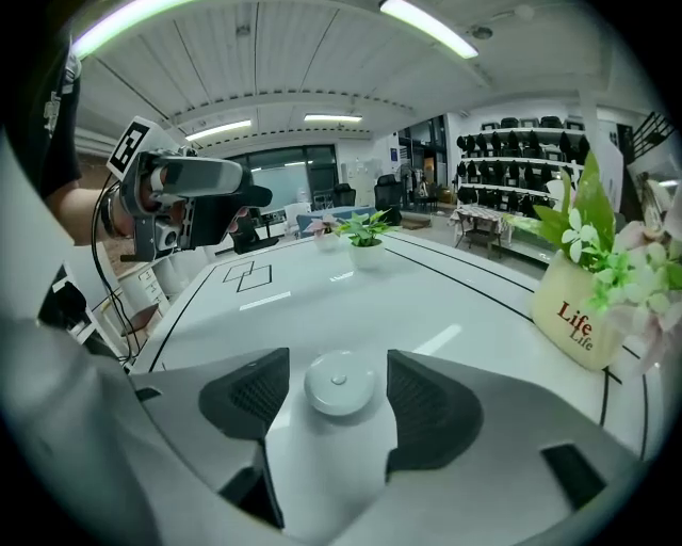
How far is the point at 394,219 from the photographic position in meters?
2.16

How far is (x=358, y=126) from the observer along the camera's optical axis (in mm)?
3531

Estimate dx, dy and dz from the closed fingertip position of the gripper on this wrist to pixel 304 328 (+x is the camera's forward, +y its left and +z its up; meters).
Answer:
(0.063, 0.032, -0.012)

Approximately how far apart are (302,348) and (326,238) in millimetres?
264

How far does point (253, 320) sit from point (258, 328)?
0.02 m

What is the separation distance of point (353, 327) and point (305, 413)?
91mm

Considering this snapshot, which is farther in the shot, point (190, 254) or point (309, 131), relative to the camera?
point (309, 131)

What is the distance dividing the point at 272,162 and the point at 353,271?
5.15m

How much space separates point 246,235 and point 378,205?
216.3 centimetres

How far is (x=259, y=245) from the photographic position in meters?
2.16

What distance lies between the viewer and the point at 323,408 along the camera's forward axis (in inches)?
3.53

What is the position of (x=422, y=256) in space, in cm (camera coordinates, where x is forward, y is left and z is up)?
(29.6, -16.5, 2.8)

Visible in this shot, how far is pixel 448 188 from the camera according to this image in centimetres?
571.2

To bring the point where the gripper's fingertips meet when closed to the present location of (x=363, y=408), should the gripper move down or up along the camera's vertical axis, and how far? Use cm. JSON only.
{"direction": "down", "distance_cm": 4.3}

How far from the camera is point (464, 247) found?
2220 millimetres

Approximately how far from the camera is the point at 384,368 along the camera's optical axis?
11.7 cm

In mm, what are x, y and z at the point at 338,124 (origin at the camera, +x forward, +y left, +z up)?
(3396, 23, 3896)

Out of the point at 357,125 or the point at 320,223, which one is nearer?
the point at 320,223

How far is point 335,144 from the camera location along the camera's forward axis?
3983mm

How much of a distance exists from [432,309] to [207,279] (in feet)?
1.53

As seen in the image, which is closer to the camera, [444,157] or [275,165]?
[275,165]

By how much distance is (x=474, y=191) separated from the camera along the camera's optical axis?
1.95 m

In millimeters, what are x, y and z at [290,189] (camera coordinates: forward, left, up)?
(4361, 1449, 2413)

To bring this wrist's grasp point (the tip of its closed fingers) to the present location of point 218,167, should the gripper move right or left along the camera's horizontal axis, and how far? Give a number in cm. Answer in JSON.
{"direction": "left", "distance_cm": 9.2}

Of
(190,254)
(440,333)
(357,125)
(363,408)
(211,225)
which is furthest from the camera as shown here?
(357,125)

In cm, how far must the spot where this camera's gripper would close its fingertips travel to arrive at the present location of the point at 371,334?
6.0

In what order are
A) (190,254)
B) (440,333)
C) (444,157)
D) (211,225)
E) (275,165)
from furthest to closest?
(444,157) > (275,165) > (190,254) > (211,225) > (440,333)
